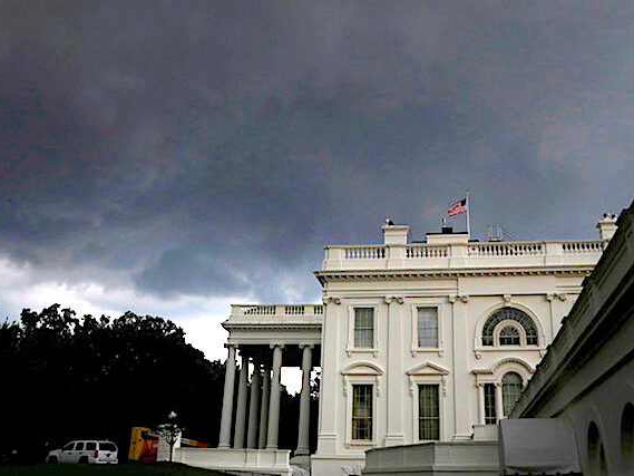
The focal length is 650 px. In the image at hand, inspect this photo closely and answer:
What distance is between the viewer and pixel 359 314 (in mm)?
35112

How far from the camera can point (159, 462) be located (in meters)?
32.1

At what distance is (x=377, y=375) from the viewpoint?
1317 inches

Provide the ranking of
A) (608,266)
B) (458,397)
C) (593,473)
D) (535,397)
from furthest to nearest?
(458,397)
(535,397)
(593,473)
(608,266)

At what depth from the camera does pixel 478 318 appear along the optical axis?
33.5 m

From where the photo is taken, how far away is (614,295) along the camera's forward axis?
368 inches

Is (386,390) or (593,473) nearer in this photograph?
(593,473)

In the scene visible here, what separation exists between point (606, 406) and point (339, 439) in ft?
76.4

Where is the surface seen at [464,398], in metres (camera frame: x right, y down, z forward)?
(7.27, 7.93, 32.15)

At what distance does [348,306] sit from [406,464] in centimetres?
1204

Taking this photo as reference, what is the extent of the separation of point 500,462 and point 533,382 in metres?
4.34

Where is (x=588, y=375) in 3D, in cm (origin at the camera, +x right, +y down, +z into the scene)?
(504, 254, 1208)

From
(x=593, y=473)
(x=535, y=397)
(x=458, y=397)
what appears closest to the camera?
(x=593, y=473)

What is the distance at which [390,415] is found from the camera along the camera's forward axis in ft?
107

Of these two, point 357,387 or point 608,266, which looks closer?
point 608,266

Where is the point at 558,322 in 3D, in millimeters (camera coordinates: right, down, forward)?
(12031, 4217, 32405)

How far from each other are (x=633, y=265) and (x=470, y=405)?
25212 mm

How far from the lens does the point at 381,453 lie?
1035 inches

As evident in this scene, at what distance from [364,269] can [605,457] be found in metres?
24.3

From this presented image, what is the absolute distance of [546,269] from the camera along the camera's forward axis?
32996 mm

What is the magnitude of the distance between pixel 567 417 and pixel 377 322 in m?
20.3

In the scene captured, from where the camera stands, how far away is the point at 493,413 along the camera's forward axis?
31925 millimetres
